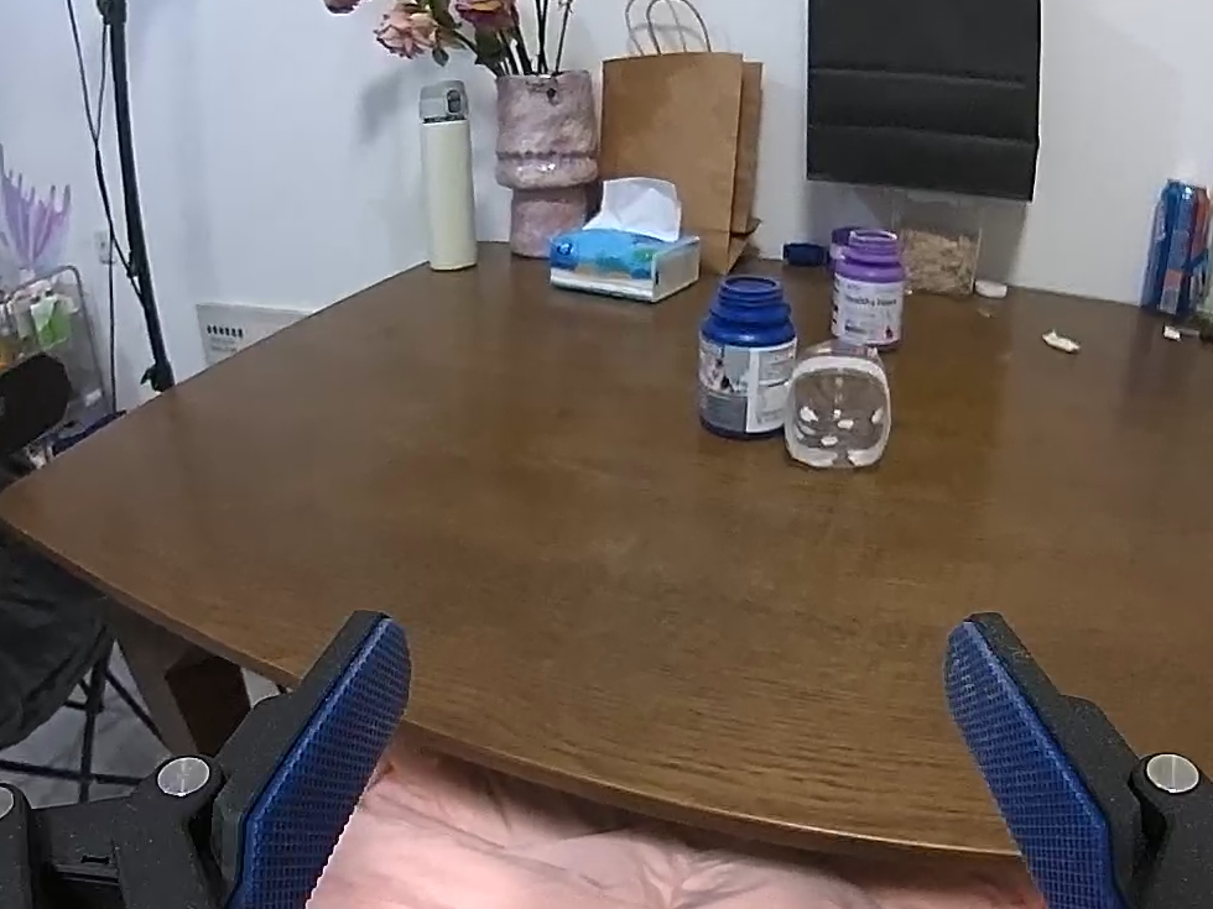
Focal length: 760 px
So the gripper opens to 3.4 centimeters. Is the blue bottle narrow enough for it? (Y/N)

N.

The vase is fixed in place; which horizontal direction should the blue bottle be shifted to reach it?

Left.

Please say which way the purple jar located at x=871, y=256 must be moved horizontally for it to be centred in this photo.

Left.

